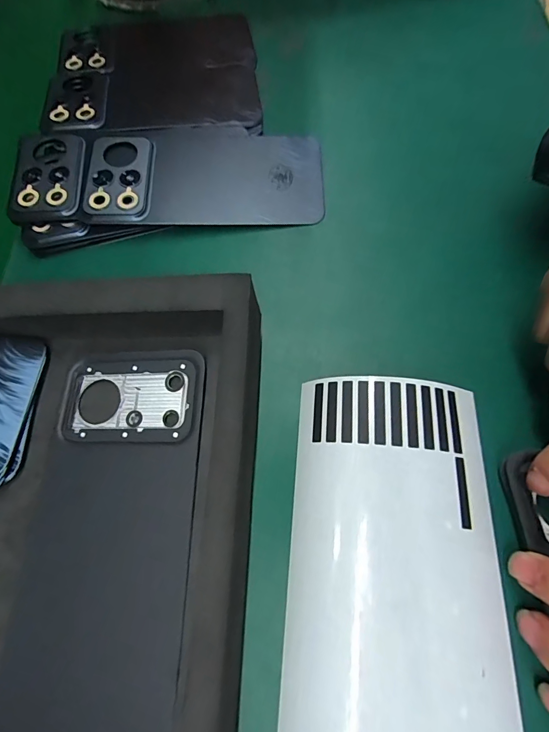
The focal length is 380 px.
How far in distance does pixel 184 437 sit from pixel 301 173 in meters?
0.19

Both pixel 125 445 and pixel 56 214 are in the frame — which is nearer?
pixel 125 445

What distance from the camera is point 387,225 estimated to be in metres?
0.24

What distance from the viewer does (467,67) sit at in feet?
0.97

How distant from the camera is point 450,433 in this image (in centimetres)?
18.3

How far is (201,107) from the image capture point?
0.28 metres

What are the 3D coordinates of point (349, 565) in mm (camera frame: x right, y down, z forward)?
(31, 83, 163)

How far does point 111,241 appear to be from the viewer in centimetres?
24.6

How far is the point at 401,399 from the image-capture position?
0.604 feet

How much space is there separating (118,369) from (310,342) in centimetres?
10.3

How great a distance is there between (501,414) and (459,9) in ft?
1.11

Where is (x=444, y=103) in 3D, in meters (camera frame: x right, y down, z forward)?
(0.125, -0.195, 0.288)

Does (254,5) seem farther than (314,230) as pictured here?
Yes

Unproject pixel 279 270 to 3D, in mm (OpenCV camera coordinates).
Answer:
(3, -59, 235)

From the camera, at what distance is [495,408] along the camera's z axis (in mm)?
197

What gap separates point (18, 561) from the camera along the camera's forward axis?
6.33 inches

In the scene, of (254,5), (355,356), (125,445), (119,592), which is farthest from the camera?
(254,5)

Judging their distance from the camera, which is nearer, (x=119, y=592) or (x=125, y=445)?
(x=119, y=592)

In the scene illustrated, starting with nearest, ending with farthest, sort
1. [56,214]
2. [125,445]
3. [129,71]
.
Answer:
1. [125,445]
2. [56,214]
3. [129,71]

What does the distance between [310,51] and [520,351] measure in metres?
0.28

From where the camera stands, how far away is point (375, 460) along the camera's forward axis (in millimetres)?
174

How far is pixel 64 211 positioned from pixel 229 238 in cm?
10.9

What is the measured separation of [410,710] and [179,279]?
194 millimetres
